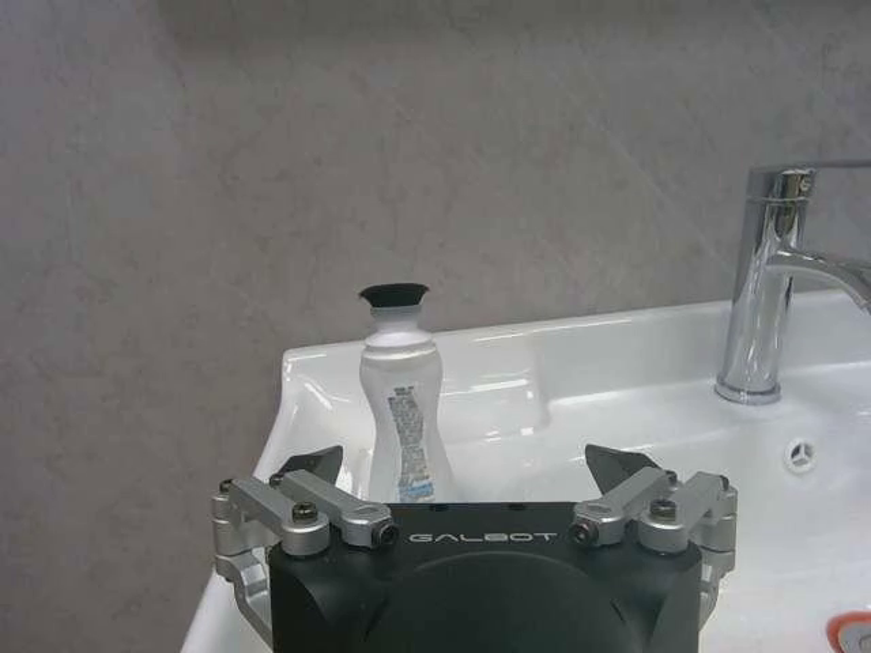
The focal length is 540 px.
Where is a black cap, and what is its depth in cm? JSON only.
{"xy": [388, 295], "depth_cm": 27.2}
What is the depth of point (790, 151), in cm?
48.2
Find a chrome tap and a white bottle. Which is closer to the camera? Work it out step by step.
Chrome tap: at (772, 257), depth: about 41.0 cm
White bottle: at (400, 366), depth: about 26.7 cm
Depths: 26.7 < 41.0
Closer to the camera: white bottle
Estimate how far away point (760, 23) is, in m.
0.450
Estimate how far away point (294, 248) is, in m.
0.448
